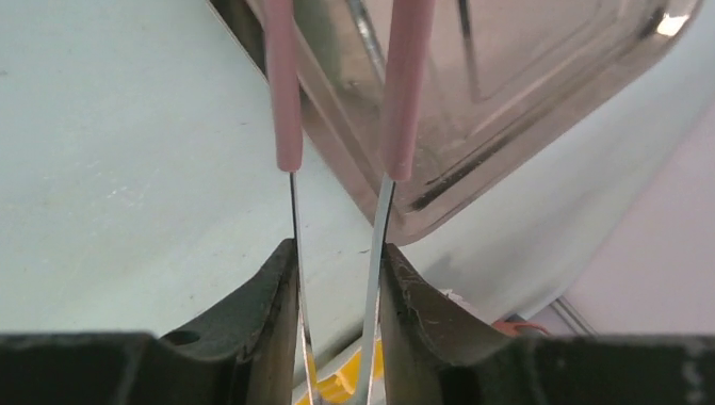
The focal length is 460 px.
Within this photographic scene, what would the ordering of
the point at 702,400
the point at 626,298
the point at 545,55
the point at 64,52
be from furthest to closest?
the point at 626,298 → the point at 545,55 → the point at 64,52 → the point at 702,400

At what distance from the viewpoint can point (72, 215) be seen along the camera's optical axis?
0.164 meters

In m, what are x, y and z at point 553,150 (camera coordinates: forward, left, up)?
(0.377, -0.161, 0.042)

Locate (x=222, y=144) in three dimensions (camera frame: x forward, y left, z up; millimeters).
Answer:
(178, 53, 23)

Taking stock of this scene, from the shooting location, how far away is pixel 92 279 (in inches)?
7.60

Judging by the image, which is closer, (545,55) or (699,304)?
(545,55)

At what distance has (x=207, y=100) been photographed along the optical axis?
0.160m

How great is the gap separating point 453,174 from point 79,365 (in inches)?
11.27

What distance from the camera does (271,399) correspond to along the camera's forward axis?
77 mm

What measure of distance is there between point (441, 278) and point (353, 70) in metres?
0.317

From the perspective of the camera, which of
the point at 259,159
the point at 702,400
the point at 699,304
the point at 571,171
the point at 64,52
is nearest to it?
the point at 702,400

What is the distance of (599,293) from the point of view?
0.927 m

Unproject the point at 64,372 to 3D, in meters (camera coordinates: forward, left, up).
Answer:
(0.032, 0.021, -0.012)

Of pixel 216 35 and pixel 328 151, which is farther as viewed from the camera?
pixel 328 151

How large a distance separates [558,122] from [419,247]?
0.456 ft

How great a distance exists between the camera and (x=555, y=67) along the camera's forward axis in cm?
27.8

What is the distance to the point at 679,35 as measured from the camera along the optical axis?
321 millimetres

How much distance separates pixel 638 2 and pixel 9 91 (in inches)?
12.65

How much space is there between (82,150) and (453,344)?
0.446ft

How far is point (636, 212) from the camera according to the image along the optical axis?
28.33 inches

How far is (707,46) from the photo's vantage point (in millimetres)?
394

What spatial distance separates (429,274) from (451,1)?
0.287 m

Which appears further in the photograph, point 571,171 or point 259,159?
point 571,171
